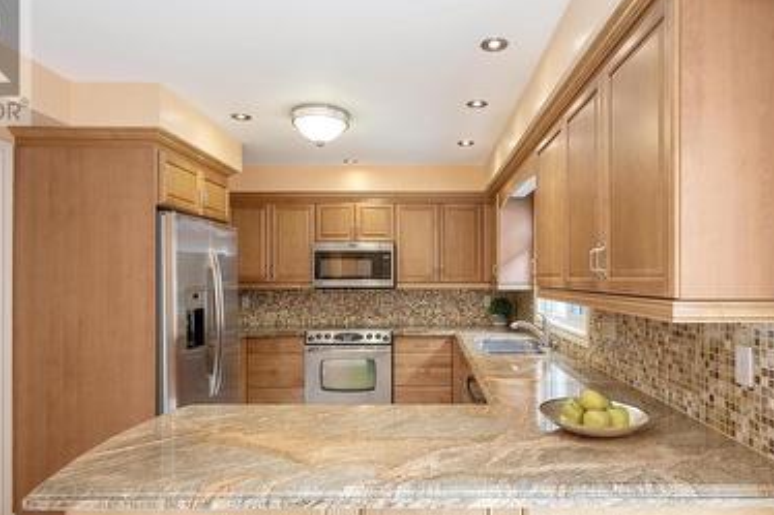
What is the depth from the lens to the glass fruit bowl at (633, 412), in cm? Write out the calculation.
Edge pixels: (538, 413), (650, 422)
Actual size across the line of sight ≈ 32.9 cm
Size in pixels = √((650 - 538)² + (422 - 413)²) = 112 px
Focal length ≈ 510 px
Distance = focal length × actual size / size in pixels = 510 × 32.9 / 112 = 149.8 cm
